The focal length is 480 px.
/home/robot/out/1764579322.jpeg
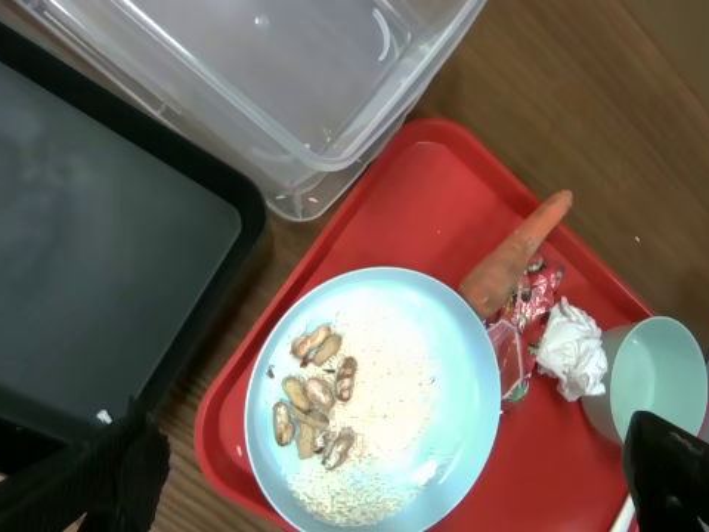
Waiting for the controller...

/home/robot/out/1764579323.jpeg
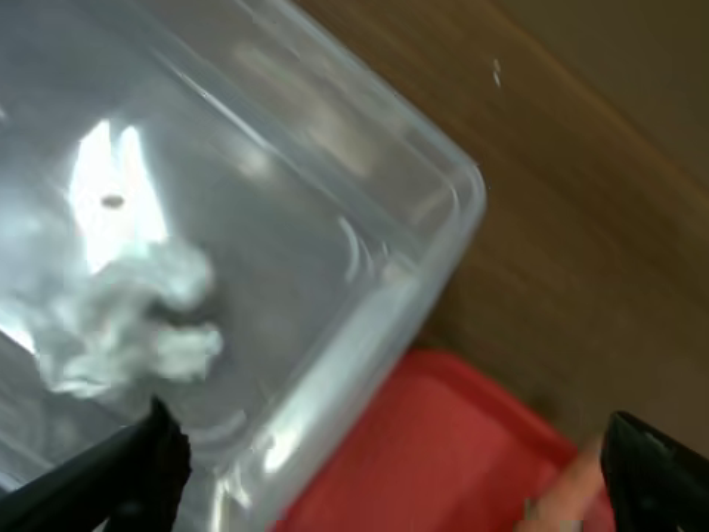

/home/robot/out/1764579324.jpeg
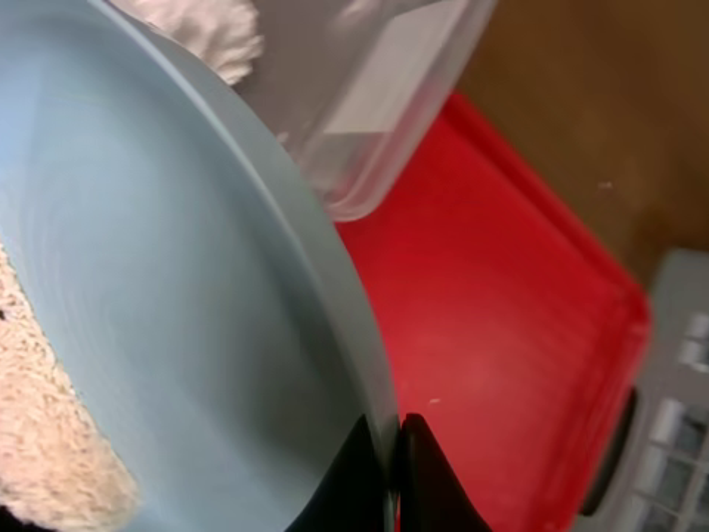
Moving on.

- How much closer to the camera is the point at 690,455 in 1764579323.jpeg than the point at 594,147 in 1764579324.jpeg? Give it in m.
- 0.361 m
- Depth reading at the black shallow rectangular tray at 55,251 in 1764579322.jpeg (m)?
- Around 0.283 m
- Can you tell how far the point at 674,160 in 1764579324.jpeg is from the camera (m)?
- Around 0.500 m
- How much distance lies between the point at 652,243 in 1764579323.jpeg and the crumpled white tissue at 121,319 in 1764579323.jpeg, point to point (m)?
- Around 0.360 m
